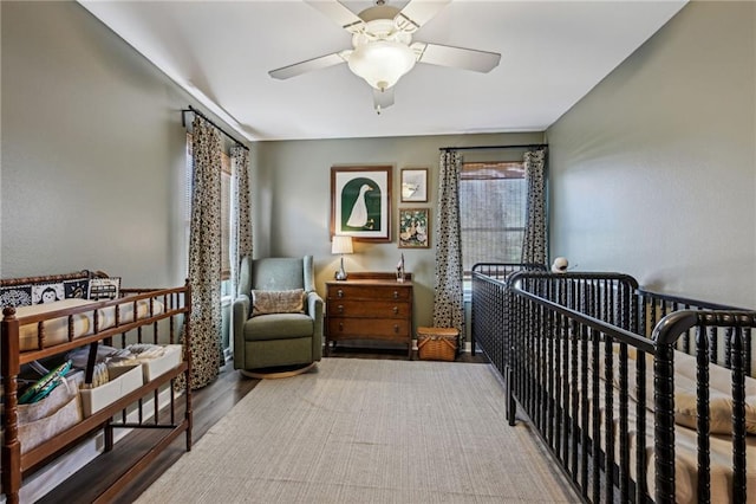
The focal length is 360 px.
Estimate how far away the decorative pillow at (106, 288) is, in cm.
181.8
